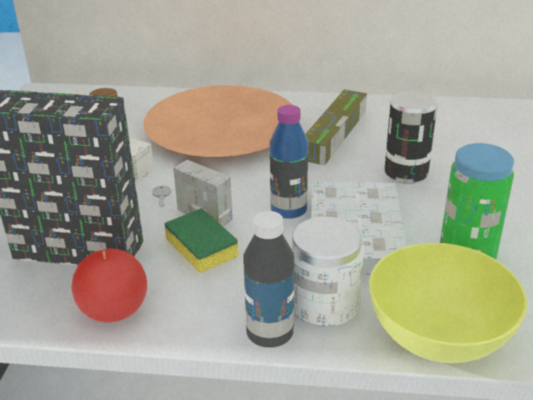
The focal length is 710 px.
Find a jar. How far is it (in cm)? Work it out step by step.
Pixel: (478, 197)
Edge pixels: (466, 246), (488, 143)
Apparent size = √((488 - 466)² + (246 - 143)²) = 105 px
Real size ≈ 12.4 cm
Depth = focal length × real size / apparent size = 710 × 12.4 / 105 = 83.8 cm
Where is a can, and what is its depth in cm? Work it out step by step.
Pixel: (410, 137)
Edge pixels: (404, 182), (415, 91)
Apparent size = √((415 - 404)² + (182 - 91)²) = 92 px
Real size ≈ 13.2 cm
Depth = focal length × real size / apparent size = 710 × 13.2 / 92 = 101.9 cm
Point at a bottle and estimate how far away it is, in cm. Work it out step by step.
Pixel: (269, 282)
Edge pixels: (244, 279), (293, 279)
Apparent size = 293 - 244 = 49 px
Real size ≈ 5.1 cm
Depth = focal length × real size / apparent size = 710 × 5.1 / 49 = 73.9 cm
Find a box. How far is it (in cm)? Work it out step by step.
Pixel: (335, 125)
Edge pixels: (321, 115), (348, 135)
Apparent size = √((348 - 321)² + (135 - 115)²) = 34 px
Real size ≈ 5.5 cm
Depth = focal length × real size / apparent size = 710 × 5.5 / 34 = 114.9 cm
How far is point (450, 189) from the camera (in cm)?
84.1
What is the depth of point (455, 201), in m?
0.834
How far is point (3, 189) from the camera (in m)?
0.851
